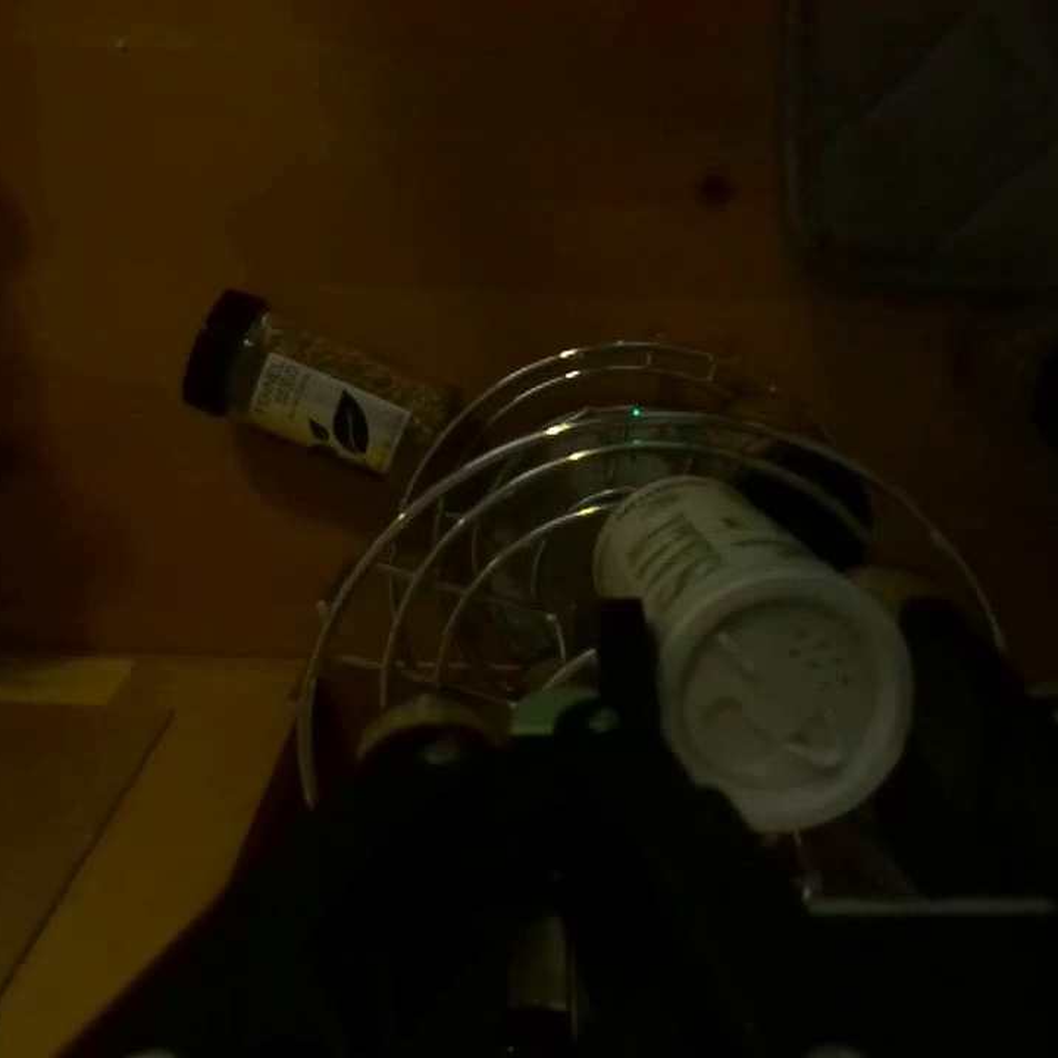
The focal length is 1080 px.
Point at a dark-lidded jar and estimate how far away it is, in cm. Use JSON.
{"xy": [274, 376], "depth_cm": 37.0}
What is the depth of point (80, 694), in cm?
41.7
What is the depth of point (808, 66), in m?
0.372
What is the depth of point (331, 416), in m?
0.374
